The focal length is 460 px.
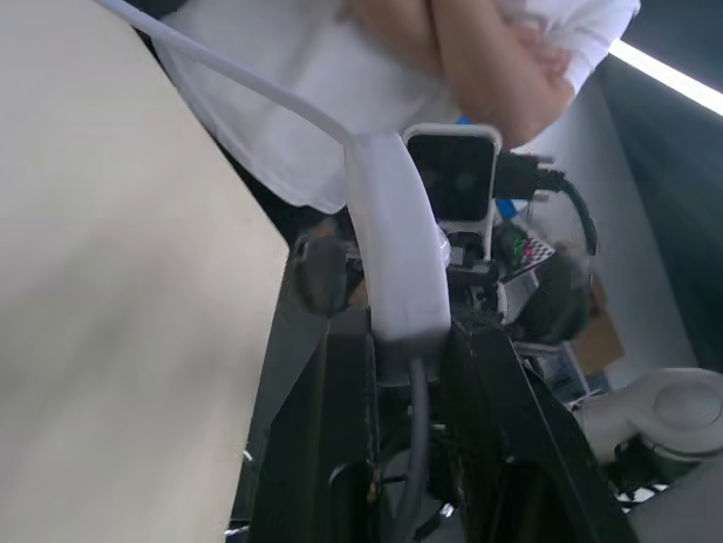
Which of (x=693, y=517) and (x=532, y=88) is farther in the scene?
(x=532, y=88)

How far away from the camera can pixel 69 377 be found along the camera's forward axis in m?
0.25

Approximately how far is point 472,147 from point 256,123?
18.15 inches

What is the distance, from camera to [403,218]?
86 millimetres

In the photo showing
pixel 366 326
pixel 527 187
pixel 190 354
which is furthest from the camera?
pixel 190 354

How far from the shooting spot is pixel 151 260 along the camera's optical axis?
35.8cm

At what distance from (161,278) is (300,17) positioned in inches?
15.21

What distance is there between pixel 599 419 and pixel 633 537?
0.941 feet

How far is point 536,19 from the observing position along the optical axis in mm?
587

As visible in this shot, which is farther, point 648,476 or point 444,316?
point 648,476

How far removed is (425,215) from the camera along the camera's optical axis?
0.09 m

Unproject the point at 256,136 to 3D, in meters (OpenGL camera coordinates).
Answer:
(-0.139, 0.178, -0.612)

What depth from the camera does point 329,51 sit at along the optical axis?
0.57 meters

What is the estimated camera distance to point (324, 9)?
560 millimetres

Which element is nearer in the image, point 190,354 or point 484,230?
point 484,230

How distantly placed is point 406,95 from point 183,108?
11.07 inches

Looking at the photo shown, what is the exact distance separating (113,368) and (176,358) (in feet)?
0.20

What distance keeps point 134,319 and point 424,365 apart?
284 mm

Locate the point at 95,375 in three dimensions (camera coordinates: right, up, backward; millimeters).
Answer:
(-152, -60, -263)

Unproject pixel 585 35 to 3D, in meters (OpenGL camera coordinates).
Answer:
(0.300, 0.316, -0.612)

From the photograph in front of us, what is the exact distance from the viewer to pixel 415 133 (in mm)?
210

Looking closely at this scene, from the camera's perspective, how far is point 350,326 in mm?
78

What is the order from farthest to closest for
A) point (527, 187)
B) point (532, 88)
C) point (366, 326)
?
point (532, 88)
point (527, 187)
point (366, 326)
